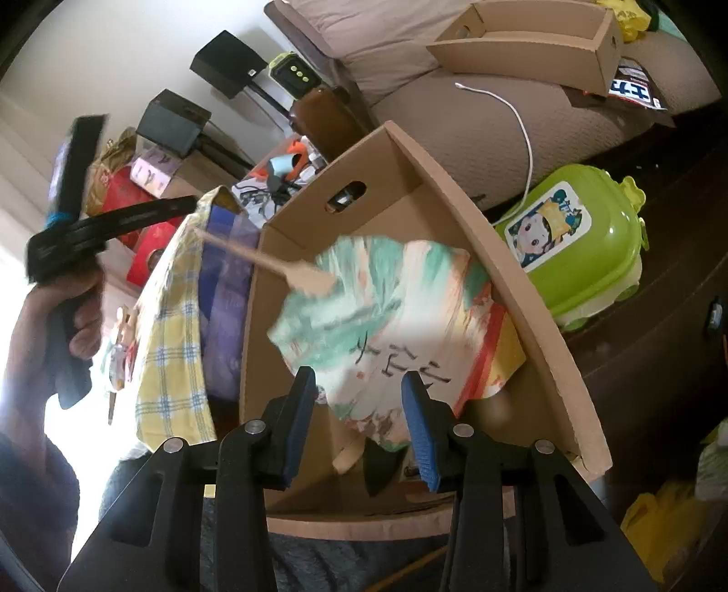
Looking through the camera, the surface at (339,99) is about 32.1cm away.
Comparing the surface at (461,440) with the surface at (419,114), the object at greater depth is the surface at (419,114).
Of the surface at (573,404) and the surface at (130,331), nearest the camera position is the surface at (573,404).
